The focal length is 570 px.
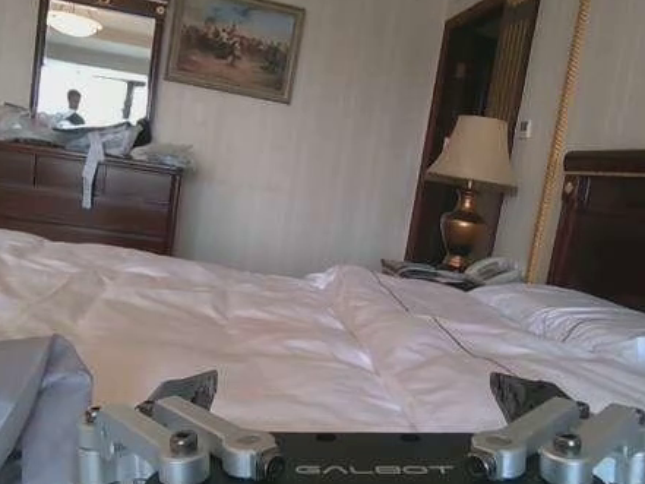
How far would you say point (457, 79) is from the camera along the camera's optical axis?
386.6 centimetres

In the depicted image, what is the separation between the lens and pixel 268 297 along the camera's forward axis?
151.6 centimetres

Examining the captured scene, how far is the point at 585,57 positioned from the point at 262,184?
2.138 meters

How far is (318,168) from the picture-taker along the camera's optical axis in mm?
3907

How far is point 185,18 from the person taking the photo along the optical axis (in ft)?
11.803

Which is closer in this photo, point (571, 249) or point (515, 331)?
point (515, 331)

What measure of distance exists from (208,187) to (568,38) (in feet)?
7.524

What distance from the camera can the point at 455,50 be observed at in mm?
3835

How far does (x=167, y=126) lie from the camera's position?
12.052 feet

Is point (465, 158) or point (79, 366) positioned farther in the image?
point (465, 158)

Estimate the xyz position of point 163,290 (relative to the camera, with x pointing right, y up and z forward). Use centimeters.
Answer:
(-37.7, -11.4, 135.5)

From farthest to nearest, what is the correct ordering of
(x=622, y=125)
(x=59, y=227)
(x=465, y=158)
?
(x=59, y=227)
(x=465, y=158)
(x=622, y=125)

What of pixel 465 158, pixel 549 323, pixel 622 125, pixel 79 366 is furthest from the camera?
pixel 465 158

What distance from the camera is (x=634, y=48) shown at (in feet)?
6.839

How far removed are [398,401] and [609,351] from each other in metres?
0.786

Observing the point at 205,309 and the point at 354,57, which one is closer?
the point at 205,309

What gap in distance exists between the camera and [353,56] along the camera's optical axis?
3845 millimetres

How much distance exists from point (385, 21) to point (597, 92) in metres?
1.947

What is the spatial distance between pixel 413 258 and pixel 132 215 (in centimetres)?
188.2

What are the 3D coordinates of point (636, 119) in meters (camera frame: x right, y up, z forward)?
(1.121, 0.439, 2.027)

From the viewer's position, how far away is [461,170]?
2.585 meters

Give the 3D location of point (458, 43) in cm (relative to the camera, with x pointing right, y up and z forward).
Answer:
(90.6, 132.8, 382.3)

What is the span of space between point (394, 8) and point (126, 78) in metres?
1.807
